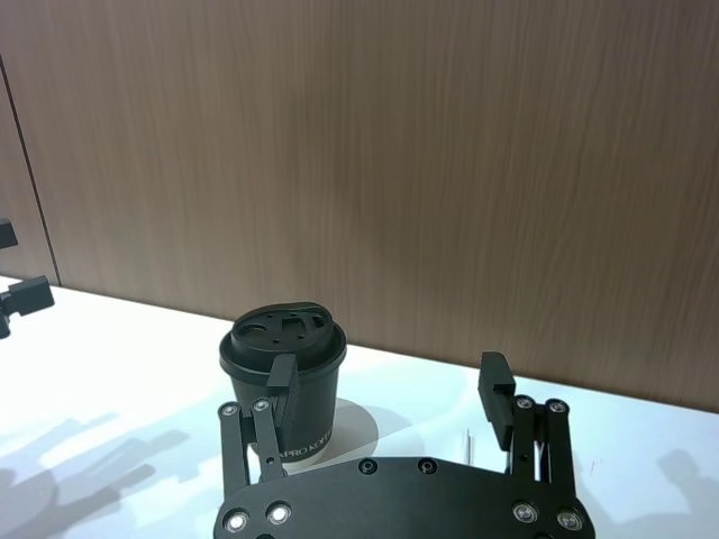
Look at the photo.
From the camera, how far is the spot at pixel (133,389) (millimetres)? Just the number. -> 415
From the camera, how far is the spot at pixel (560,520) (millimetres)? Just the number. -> 102
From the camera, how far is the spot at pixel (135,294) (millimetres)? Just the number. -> 586
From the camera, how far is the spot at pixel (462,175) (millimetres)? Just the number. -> 388
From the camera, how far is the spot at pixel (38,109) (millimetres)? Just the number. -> 521
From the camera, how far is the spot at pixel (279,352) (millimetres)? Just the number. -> 281
